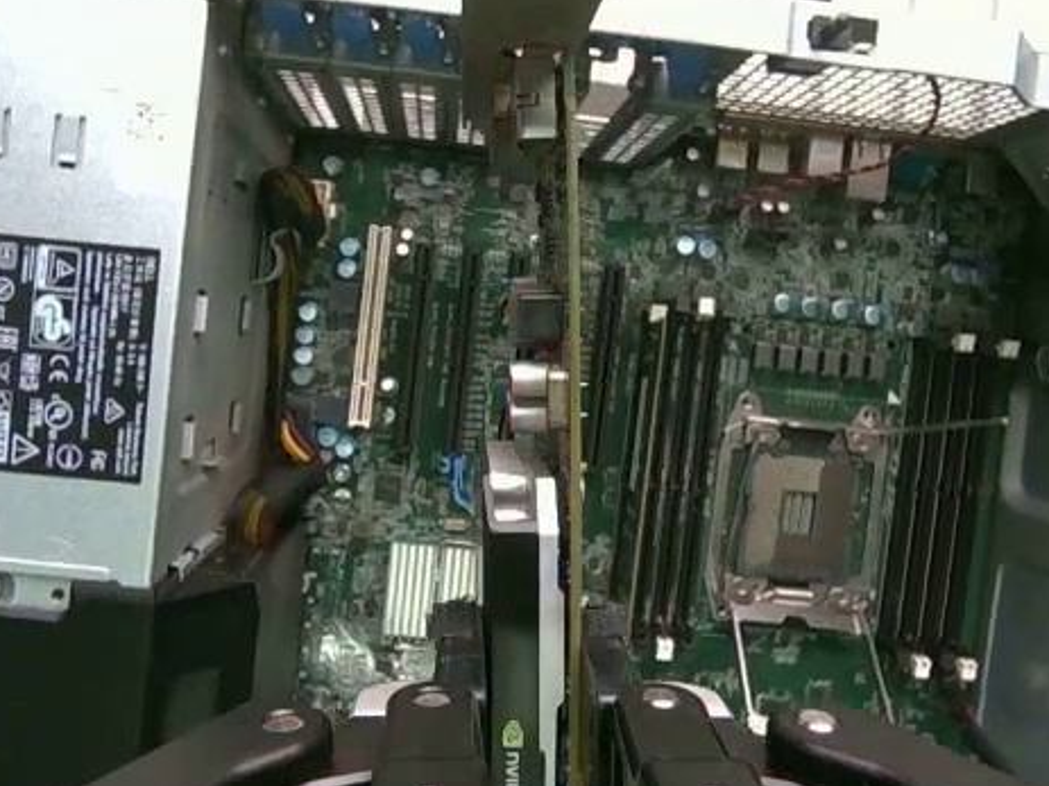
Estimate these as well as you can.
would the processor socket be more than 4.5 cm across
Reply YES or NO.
YES
